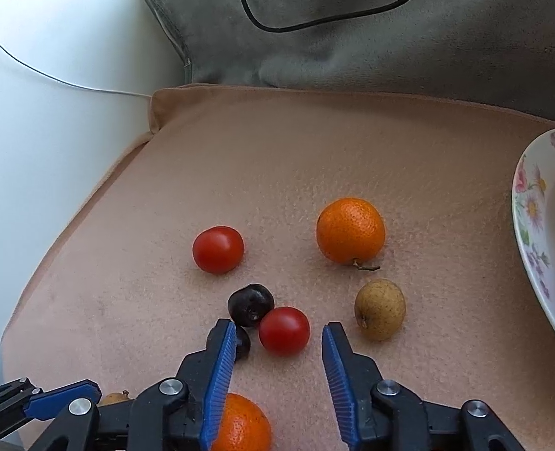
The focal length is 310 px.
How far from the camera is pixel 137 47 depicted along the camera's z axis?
330mm

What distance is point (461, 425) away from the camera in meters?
0.057

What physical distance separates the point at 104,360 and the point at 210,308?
9.8cm

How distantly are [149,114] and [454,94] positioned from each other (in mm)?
366

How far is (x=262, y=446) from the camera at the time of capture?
0.338 ft

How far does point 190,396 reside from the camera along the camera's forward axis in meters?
0.071

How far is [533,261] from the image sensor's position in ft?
0.326

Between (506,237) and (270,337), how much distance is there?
0.462 ft

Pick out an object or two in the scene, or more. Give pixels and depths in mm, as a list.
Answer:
- small red tomato (284, 330): 138 mm
- grey cushion (322, 37): 231 mm
- tangerine (350, 231): 147 mm
- orange (235, 437): 99 mm
- flowered plate (538, 235): 111 mm

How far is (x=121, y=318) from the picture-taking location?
20.2 centimetres

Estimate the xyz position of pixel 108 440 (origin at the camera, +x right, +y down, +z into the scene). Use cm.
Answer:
(-4.4, 5.4, 5.5)

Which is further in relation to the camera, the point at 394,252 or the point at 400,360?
the point at 394,252

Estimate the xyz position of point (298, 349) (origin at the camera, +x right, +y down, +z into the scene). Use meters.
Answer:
(0.010, 0.060, 0.139)

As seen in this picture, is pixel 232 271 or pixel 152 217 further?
pixel 152 217

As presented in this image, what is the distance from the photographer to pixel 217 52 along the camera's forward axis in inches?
12.95

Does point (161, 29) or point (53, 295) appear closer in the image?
point (53, 295)

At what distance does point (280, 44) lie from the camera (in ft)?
0.885

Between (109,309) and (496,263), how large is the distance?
10.60 inches
